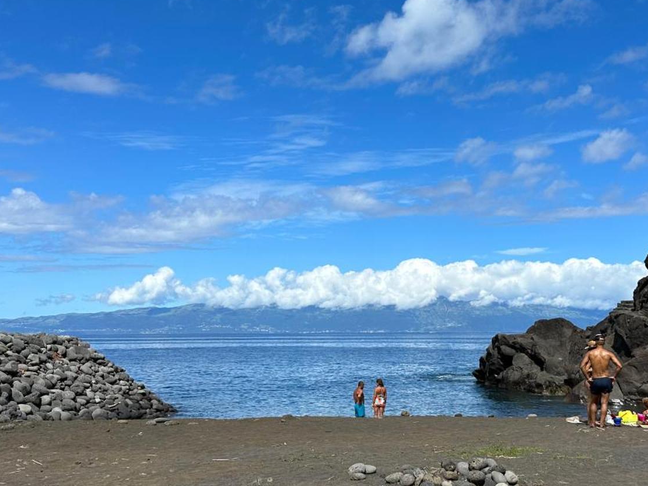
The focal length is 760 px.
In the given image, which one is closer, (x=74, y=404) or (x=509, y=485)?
(x=509, y=485)

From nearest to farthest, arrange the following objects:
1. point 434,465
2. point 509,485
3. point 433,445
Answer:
point 509,485 < point 434,465 < point 433,445

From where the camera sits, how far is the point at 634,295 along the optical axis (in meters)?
59.1

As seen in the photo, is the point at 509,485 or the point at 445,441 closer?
the point at 509,485

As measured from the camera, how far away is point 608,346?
58472 millimetres

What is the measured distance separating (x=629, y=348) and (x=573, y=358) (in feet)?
35.7

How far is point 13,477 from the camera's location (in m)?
17.4

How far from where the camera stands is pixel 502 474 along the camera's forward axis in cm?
1400

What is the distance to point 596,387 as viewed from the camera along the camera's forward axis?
2172cm

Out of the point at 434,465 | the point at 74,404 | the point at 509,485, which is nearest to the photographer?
the point at 509,485

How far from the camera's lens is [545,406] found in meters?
50.3

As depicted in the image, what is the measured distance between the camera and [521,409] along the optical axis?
49.1 m

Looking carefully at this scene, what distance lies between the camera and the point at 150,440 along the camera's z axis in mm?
23790

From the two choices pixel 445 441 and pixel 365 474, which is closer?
pixel 365 474

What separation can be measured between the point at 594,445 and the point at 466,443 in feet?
11.4

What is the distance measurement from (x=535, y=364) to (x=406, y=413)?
113 ft

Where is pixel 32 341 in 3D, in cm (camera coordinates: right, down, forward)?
(-1484, 508, 4026)

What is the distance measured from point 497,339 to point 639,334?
21745mm

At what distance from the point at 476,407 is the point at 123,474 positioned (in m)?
38.8

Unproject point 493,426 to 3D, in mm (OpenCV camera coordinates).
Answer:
(5711, 6165, 24954)

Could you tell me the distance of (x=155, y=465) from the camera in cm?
1833

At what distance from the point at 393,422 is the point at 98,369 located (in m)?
19.2

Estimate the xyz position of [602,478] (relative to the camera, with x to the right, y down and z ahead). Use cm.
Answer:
(557, 470, 1468)
